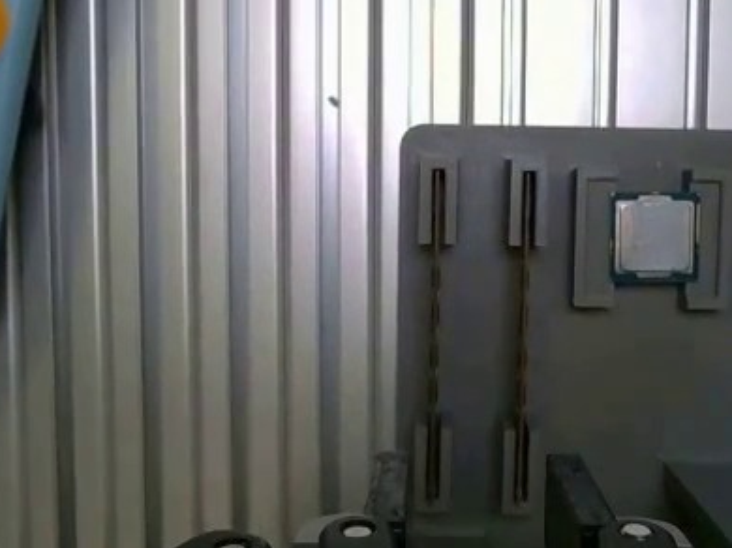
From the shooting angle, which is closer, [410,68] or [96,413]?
[410,68]

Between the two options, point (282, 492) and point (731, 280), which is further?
point (282, 492)

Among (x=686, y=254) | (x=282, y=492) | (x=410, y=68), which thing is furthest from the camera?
(x=282, y=492)

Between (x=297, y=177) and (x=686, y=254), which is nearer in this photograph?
(x=686, y=254)

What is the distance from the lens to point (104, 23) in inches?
12.85

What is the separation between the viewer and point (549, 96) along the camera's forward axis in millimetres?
310

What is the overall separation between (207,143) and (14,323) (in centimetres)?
11.9

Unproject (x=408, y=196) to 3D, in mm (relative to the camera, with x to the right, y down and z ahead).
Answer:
(18, -33, 314)

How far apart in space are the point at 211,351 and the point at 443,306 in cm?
10.5

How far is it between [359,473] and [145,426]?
0.321 ft

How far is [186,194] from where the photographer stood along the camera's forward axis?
1.081 ft

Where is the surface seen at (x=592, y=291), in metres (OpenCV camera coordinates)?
(0.094, 0.007, 0.303)

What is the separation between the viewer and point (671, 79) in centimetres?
30.4

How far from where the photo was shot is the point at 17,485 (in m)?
0.351

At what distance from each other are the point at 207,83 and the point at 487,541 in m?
0.234

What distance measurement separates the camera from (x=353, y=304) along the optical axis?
327 mm

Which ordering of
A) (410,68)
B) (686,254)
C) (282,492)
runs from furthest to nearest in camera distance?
(282,492) → (410,68) → (686,254)

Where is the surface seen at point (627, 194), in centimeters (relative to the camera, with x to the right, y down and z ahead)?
(10.8, -3.3, 29.7)

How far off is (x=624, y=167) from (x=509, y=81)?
6.1 cm

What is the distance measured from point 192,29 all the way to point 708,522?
0.287 m

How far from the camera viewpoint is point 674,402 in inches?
12.27

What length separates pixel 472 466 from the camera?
1.061 ft

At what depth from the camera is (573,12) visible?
30.6cm
